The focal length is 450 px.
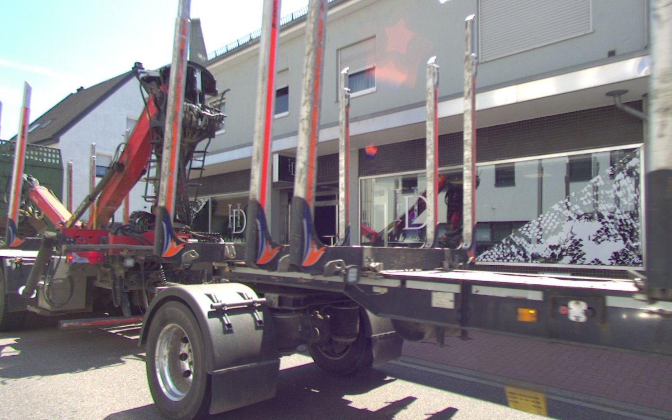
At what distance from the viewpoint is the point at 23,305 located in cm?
617

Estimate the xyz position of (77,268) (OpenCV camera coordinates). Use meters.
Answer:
(-3.21, 0.70, 5.68)

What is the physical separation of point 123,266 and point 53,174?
8240 mm

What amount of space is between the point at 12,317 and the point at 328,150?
664 centimetres

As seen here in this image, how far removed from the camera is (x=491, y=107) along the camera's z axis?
4.38 metres

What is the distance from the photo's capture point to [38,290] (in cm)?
632

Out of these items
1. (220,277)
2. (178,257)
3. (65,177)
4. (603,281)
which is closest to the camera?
(603,281)

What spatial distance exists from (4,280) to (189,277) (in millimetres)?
3154

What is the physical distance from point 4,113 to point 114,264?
4.46 metres

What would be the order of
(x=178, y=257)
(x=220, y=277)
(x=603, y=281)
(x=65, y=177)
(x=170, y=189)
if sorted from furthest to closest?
1. (x=65, y=177)
2. (x=220, y=277)
3. (x=170, y=189)
4. (x=178, y=257)
5. (x=603, y=281)

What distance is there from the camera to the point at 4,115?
24.8ft

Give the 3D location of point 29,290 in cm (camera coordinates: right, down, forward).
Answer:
(-422, 108, 631)

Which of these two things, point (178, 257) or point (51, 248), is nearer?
point (178, 257)

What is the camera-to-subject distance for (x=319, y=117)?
262 centimetres

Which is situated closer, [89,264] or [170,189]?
[89,264]

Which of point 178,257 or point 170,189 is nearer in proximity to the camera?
point 178,257

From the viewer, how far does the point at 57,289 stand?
602 cm

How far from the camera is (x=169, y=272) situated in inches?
217

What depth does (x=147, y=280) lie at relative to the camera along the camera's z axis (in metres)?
5.57

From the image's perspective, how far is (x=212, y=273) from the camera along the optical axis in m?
6.66

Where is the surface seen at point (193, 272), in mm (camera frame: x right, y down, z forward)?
(-1923, 816, 6126)

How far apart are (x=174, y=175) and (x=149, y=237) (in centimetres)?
110

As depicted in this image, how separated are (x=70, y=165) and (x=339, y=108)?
11.7 meters
